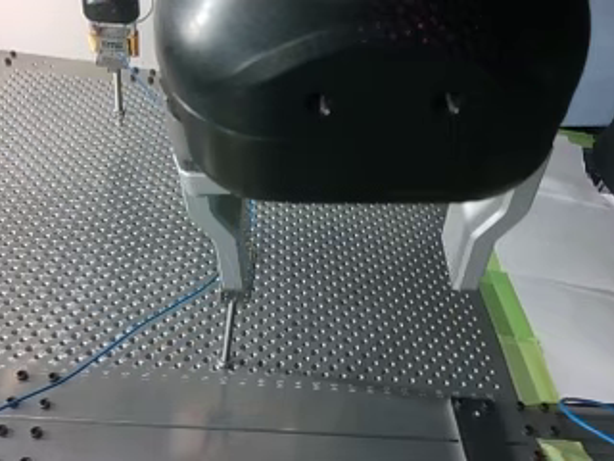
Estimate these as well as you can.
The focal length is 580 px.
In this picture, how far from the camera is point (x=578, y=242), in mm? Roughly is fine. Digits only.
904
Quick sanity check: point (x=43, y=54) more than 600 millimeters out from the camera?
yes
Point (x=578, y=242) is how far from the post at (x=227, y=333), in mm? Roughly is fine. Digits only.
595
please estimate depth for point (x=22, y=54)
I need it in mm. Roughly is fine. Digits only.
1045
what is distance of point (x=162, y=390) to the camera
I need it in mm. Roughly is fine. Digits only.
589
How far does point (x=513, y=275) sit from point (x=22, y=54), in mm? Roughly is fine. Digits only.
906
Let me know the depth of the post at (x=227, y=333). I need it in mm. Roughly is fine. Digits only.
596
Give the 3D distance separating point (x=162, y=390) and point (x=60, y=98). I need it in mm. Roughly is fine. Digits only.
588
